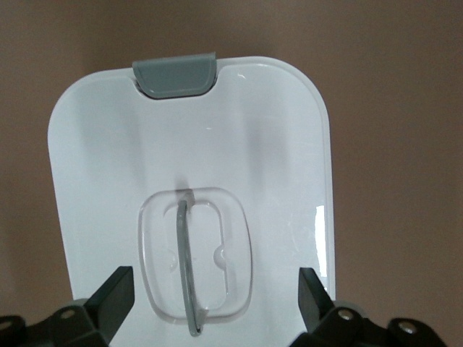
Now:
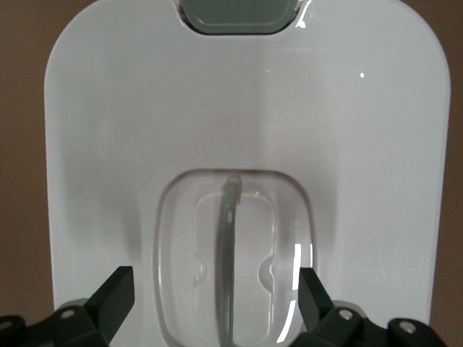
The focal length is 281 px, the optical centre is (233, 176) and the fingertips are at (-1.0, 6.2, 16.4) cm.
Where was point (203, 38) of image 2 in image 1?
[155, 102]
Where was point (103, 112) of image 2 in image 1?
[91, 158]
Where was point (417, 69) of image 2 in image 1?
[303, 113]
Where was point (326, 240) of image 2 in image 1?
[257, 231]
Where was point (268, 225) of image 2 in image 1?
[216, 225]
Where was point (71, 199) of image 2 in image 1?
[76, 219]
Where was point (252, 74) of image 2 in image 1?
[191, 123]
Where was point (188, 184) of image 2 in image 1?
[158, 201]
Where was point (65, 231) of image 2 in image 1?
[74, 242]
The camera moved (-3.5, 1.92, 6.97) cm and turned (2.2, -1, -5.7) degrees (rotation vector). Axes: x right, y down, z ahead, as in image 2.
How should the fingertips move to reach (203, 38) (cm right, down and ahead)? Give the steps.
Same point in image 1: (155, 102)
Lens distortion: small
Without the rotation = (155, 102) rotated by (-2.2, 1, 5.7) degrees = (168, 107)
Disparity in y = 107 − 38 = 69 px
Pixels from centre = 107 − 176 = -69 px
Depth = (focal length × move down − pixels from centre × move ahead) / disparity = (281 × 1.92 − (-69) × 6.97) / 69 = (539.52 − (-480.93)) / 69 = 1020.45 / 69 = 14.8 cm
Right of the camera = (x − centre x) × depth / focal length = (203 − 233) × 14.8 / 281 = -1.6 cm
Down from the camera = (y − centre y) × depth / focal length = (38 − 176) × 14.8 / 281 = -7.3 cm
From the fingertips = (right, down, depth) − fingertips = (-1.6, -7.3, 14.8) − (-1.0, 6.2, 16.4) = (-0.6, -13.5, -1.6) cm
Would closing now pinch that exact spot? no
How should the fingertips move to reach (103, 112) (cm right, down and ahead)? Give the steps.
Same point in image 1: (91, 158)
Lens distortion: small
Without the rotation = (91, 158) rotated by (-2.2, 1, 5.7) degrees = (99, 155)
Disparity in y = 155 − 112 = 43 px
Pixels from centre = 155 − 176 = -21 px
Depth = (focal length × move down − pixels from centre × move ahead) / disparity = (281 × 1.92 − (-21) × 6.97) / 43 = (539.52 − (-146.37)) / 43 = 685.89 / 43 = 16.0 cm
Right of the camera = (x − centre x) × depth / focal length = (103 − 233) × 16.0 / 281 = -7.4 cm
Down from the camera = (y − centre y) × depth / focal length = (112 − 176) × 16.0 / 281 = -3.6 cm
From the fingertips = (right, down, depth) − fingertips = (-7.4, -3.6, 16.0) − (-1.0, 6.2, 16.4) = (-6.4, -9.8, -0.4) cm
Would closing now pinch that exact spot? no
